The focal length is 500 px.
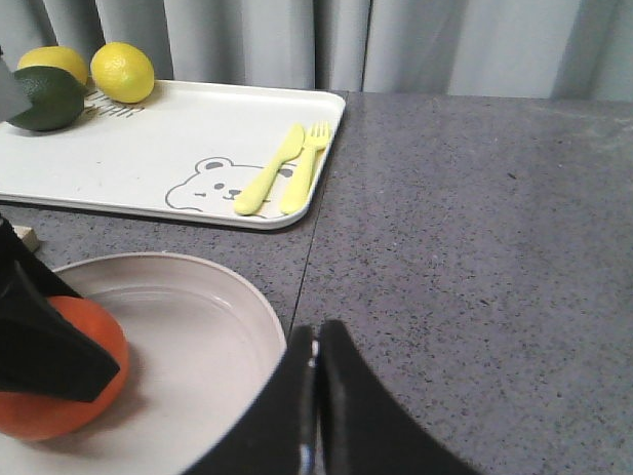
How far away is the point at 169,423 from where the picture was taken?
0.27 metres

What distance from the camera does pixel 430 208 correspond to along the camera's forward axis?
0.43 metres

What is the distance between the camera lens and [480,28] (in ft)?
1.99

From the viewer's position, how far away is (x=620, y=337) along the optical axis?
0.31m

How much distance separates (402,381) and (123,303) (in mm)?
189

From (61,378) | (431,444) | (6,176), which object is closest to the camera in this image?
(431,444)

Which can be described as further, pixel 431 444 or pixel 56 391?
pixel 56 391

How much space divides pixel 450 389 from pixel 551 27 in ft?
1.54

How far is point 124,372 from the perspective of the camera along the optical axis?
0.27 metres

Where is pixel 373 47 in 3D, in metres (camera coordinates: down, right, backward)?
(-0.229, 0.069, -0.607)

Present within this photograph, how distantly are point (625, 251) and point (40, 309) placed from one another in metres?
0.38

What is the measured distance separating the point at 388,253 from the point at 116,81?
0.37 m

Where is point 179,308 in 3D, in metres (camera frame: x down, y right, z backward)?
(0.047, -0.091, -0.336)

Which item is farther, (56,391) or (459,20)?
(459,20)

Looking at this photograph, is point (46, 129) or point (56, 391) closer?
point (56, 391)

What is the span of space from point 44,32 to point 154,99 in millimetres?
202

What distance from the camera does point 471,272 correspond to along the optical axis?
0.36 meters

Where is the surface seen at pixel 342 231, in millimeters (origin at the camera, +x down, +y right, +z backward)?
(-5, 20, -401)

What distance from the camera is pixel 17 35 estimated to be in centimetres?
65.3

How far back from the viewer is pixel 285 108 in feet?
1.91

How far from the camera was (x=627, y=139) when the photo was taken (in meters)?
0.53

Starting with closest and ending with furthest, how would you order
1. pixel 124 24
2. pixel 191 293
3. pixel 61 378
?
pixel 61 378
pixel 191 293
pixel 124 24

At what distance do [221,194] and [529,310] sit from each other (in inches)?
10.25
